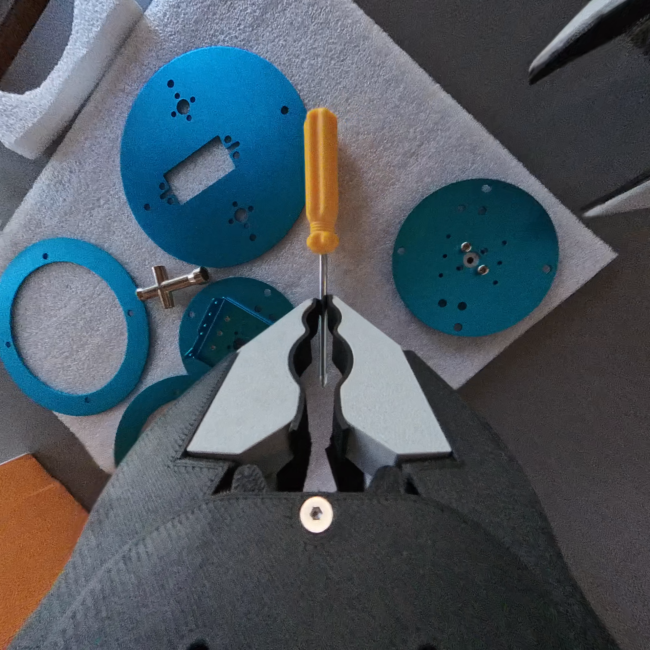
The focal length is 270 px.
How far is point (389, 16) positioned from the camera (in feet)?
0.464

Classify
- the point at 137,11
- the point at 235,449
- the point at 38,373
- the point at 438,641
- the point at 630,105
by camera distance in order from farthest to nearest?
the point at 38,373 → the point at 137,11 → the point at 630,105 → the point at 235,449 → the point at 438,641

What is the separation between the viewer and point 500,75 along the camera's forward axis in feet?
0.451

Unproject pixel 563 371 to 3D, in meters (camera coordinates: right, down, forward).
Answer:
(0.130, 0.025, 0.148)

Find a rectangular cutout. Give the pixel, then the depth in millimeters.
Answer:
[211,154], 160 millimeters

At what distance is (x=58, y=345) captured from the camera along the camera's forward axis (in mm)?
187

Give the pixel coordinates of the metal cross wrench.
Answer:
[172, 285]

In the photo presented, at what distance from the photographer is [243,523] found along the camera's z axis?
4.9cm

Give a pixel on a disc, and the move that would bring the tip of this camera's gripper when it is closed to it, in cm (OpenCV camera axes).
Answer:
[228, 327], offset (-5.7, 1.6, 1.0)

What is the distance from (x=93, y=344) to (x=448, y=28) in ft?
0.908

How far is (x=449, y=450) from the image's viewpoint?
0.065m

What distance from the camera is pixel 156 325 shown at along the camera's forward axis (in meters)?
0.177

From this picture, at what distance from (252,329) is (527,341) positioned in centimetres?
15.4

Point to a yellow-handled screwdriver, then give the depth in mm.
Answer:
(321, 176), 135 mm

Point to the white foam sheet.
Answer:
[404, 141]

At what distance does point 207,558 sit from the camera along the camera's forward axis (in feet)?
0.148

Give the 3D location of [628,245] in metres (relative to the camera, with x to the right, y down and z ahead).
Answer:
(0.153, -0.040, 0.138)

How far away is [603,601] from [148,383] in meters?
0.306

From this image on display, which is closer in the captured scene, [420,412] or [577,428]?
[420,412]

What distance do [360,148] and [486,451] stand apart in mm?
153

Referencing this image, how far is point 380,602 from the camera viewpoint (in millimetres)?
41

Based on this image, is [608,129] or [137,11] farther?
[137,11]

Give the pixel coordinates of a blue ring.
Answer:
[70, 323]
